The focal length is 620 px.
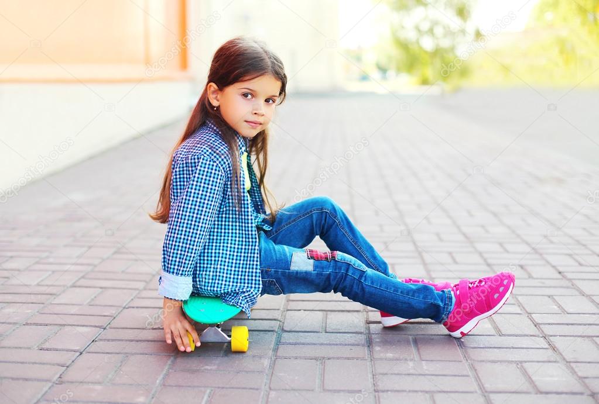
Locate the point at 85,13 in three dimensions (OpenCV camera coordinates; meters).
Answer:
(-2.48, -2.18, 7.18)

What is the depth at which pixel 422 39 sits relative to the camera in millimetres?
21781

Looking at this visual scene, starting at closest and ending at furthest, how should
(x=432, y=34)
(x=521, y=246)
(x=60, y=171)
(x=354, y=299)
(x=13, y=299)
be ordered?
(x=354, y=299), (x=13, y=299), (x=521, y=246), (x=60, y=171), (x=432, y=34)

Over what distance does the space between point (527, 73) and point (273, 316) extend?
13824mm

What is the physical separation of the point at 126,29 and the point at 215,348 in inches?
303

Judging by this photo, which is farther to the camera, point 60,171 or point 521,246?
point 60,171

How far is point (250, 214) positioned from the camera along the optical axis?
2.23 m

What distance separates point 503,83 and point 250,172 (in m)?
15.9

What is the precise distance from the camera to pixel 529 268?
10.7 feet

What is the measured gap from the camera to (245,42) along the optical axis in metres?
2.24

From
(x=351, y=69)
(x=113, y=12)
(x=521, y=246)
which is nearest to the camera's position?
(x=521, y=246)

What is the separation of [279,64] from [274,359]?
3.51 ft

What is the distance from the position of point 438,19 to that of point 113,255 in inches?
780

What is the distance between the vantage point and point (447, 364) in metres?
2.14

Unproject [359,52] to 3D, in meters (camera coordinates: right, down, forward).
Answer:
(3.38, -8.49, 35.09)

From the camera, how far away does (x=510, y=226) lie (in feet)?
13.6

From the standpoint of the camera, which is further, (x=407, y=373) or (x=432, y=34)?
(x=432, y=34)

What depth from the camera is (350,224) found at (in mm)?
2531

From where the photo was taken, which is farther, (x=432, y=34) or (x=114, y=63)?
(x=432, y=34)

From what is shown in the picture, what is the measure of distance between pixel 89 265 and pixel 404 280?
172cm

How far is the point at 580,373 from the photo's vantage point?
6.74 feet

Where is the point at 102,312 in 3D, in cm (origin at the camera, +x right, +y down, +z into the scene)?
(-83, 47, 262)

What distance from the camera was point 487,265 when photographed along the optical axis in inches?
131
